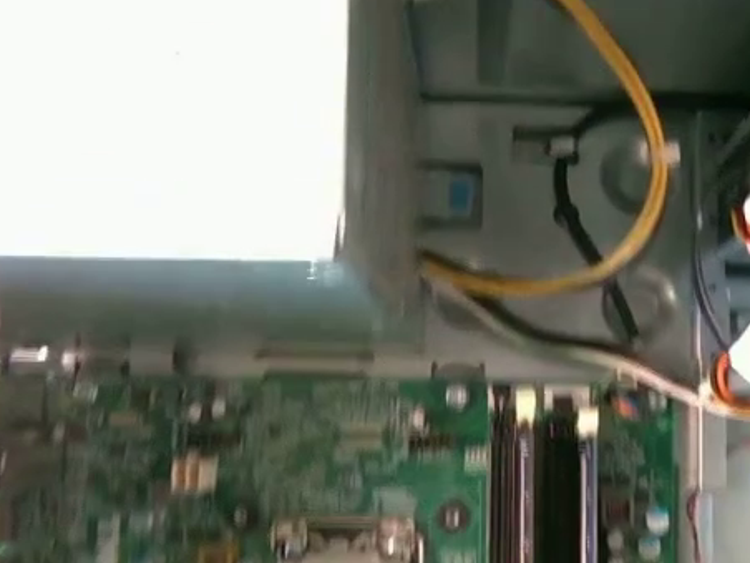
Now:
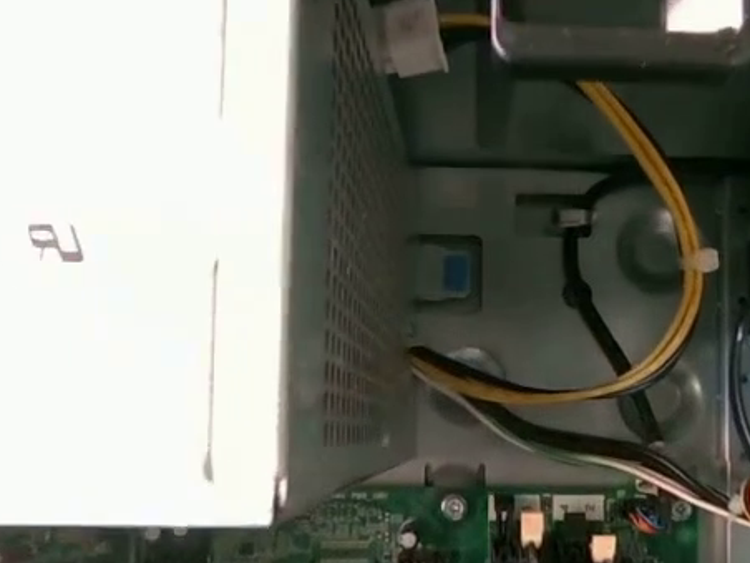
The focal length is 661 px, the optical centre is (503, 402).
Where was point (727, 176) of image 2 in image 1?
[699, 110]
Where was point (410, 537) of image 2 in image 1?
[419, 419]
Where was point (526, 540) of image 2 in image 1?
[521, 417]
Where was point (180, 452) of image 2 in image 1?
[269, 193]
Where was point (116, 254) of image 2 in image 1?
[225, 57]
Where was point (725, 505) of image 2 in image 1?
[695, 389]
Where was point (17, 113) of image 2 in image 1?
out of view
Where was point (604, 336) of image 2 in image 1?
[590, 250]
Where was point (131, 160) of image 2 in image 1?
out of view
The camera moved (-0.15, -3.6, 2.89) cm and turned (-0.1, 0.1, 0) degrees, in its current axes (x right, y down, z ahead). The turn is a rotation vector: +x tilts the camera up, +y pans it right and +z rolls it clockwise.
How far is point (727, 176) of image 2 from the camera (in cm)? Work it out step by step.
In image 1: (699, 110)
Lens distortion: small
Corrected for the turn = (699, 110) rotated by (0.1, -0.1, 0) degrees = (698, 109)
Disparity in y = 109 - 176 = -67 px
Pixels from centre = 109 - 402 = -293 px
Depth = (focal length * move down - pixels from centre * move ahead) / disparity = (661 * (-3.6) - (-293) * 2.89) / (-67) = (-2379.6 - (-846.77)) / (-67) = -1532.83 / (-67) = 22.9 cm
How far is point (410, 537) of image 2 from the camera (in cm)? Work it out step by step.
In image 1: (419, 419)
Lens distortion: small
Corrected for the turn = (419, 419) rotated by (0.1, -0.1, 0) degrees = (418, 418)
Disparity in y = 418 - 537 = -119 px
Pixels from centre = 418 - 402 = 16 px
Depth = (focal length * move down - pixels from centre * move ahead) / disparity = (661 * (-3.6) - 16 * 2.89) / (-119) = (-2379.6 - 46.24) / (-119) = -2425.84 / (-119) = 20.4 cm
